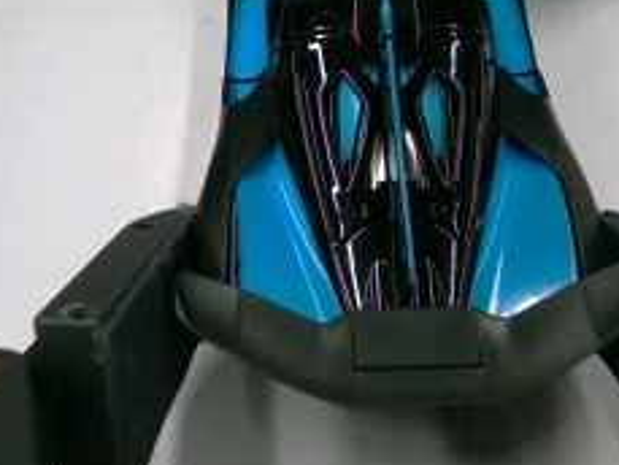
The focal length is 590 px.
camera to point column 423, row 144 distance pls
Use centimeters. 8.5
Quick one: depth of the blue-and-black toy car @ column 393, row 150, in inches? 3.3
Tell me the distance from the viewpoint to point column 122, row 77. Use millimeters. 147
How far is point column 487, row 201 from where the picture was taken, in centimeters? 8.3
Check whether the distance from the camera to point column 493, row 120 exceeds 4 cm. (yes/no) Yes
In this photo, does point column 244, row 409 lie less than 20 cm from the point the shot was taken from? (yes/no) Yes
